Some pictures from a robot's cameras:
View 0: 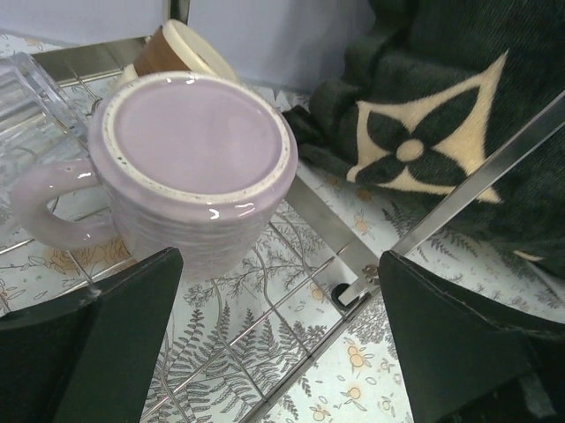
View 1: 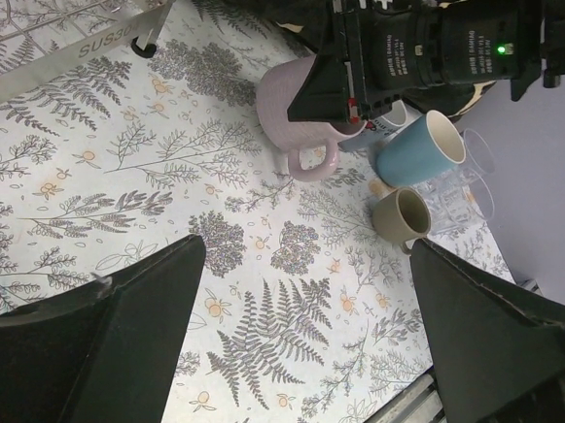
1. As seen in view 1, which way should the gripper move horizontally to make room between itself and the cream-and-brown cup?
left
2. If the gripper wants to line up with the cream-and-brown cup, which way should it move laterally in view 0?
left
